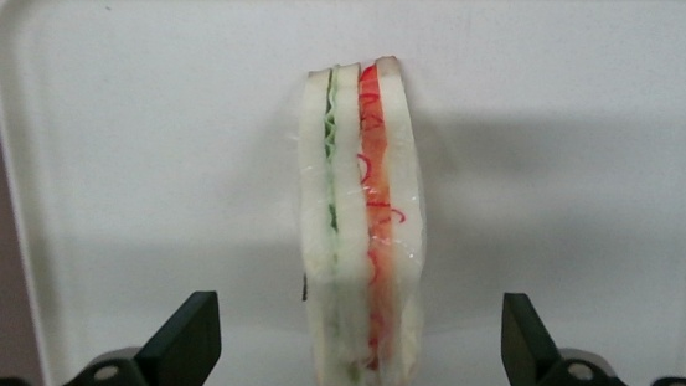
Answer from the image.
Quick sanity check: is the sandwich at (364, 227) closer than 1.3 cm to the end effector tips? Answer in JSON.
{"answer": false}

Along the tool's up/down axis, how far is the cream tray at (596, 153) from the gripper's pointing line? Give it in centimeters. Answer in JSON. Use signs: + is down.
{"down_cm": -3.2}

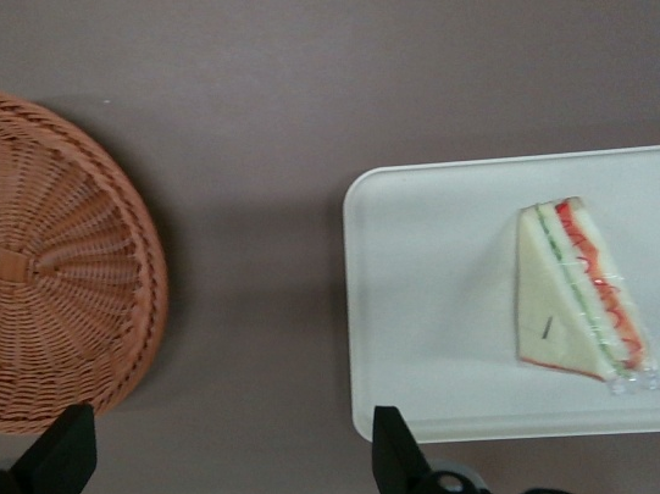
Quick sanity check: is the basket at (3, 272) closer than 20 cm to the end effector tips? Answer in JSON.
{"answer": false}

